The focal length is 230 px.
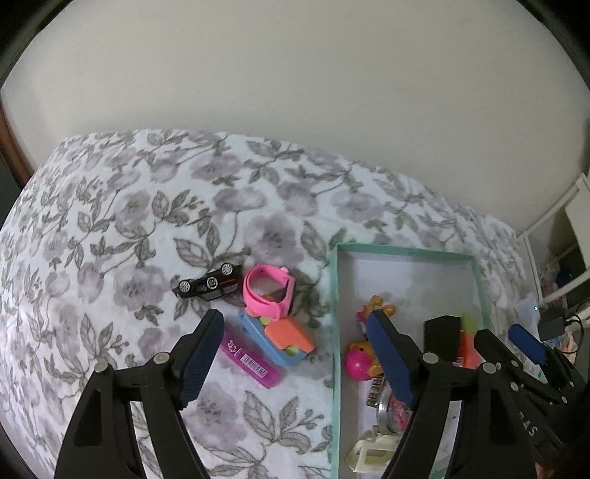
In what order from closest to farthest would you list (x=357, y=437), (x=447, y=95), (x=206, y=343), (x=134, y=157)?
1. (x=206, y=343)
2. (x=357, y=437)
3. (x=447, y=95)
4. (x=134, y=157)

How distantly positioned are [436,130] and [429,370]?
0.378 m

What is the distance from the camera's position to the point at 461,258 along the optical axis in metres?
0.260

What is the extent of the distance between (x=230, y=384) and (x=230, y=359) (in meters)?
0.025

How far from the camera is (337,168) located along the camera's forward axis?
0.329m

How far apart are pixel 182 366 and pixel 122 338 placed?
19.5 centimetres

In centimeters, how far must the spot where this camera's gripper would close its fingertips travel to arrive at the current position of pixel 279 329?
7.3

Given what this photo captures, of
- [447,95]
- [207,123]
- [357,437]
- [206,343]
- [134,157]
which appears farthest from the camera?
[207,123]

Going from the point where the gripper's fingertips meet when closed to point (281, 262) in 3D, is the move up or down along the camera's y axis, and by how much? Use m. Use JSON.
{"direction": "up", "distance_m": 0.024}

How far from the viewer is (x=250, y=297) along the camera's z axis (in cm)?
18.9

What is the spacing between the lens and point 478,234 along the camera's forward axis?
1.055 feet

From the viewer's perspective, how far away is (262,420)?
16.9 centimetres

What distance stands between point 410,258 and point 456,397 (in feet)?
0.745

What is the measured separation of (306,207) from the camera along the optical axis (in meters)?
0.286

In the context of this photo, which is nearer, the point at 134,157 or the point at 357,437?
the point at 357,437

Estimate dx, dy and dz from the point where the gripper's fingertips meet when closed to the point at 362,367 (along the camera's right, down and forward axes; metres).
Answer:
(0.059, 0.064, 0.039)

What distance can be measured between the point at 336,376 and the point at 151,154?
411mm

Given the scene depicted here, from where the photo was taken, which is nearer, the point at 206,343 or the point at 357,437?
the point at 206,343

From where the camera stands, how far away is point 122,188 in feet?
0.875

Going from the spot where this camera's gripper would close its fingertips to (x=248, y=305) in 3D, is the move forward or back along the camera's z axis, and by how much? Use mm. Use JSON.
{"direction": "forward", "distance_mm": 63}

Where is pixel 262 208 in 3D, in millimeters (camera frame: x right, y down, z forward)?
(-38, -54, 274)

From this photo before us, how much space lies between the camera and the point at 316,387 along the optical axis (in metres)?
0.191

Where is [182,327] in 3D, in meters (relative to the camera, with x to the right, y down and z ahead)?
(-0.111, 0.075, 0.200)

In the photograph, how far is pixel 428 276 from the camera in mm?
259

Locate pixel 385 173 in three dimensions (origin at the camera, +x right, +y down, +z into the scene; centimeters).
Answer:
(15.4, -13.4, 34.2)

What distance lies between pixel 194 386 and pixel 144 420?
18.6 cm

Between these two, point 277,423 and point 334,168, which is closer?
point 277,423
